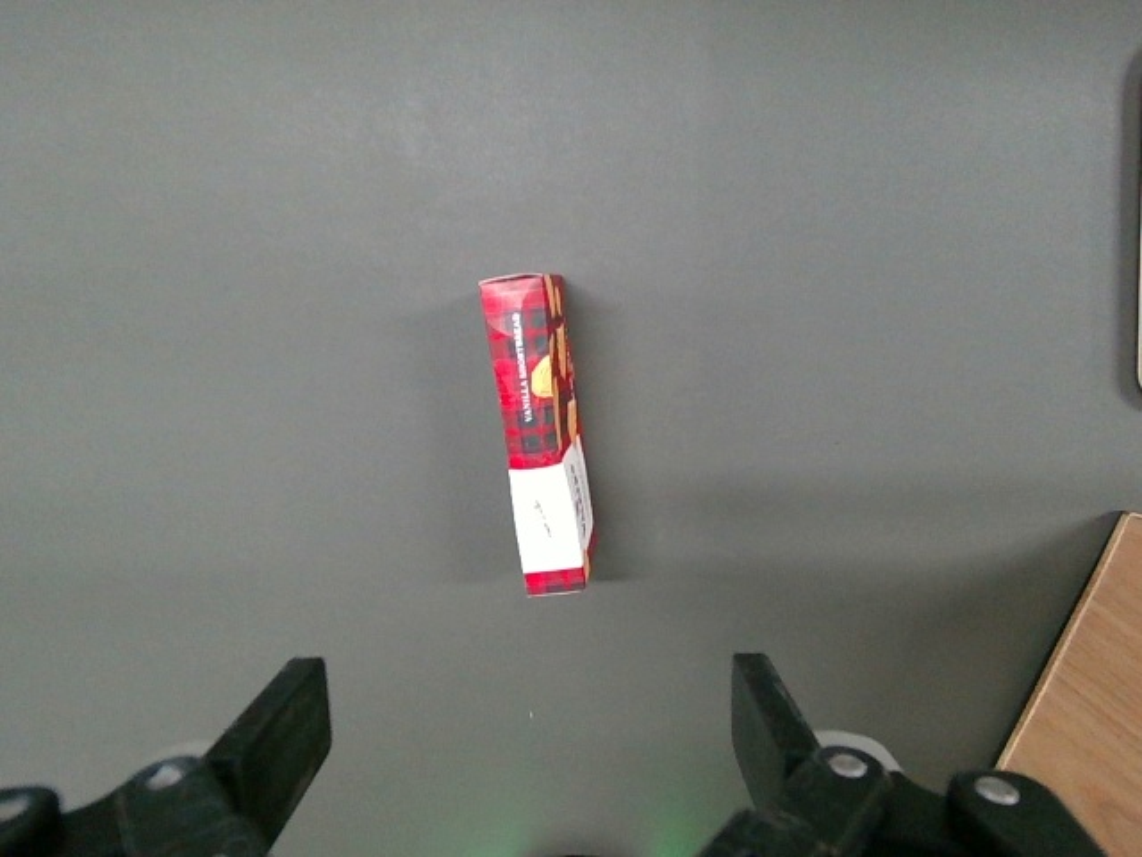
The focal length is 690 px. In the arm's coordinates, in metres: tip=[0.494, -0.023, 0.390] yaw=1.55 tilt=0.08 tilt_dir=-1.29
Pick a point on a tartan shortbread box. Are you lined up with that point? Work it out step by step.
Tartan shortbread box: at (532, 366)
Where the gripper would land: (595, 411)
Error right in the picture ~ -0.035 m
Error up in the picture ~ 0.043 m
Picture right, in the arm's axes = (cos(yaw), sin(yaw)) = (cos(1.55), sin(1.55)) = (0.021, 1.000)
Picture up, in the arm's axes = (-sin(yaw), cos(yaw)) = (-1.000, 0.021)
Move = error right * picture right + error up * picture up = -0.035 * (0.021, 1.000) + 0.043 * (-1.000, 0.021) = (-0.044, -0.034) m
New position = tip + move = (0.494, -0.023) + (-0.044, -0.034) = (0.450, -0.057) m
Distance to move = sqrt((-0.044)**2 + (-0.034)**2) = 0.056 m
Lined up (within 0.02 m)? 0.056 >= 0.02, so no
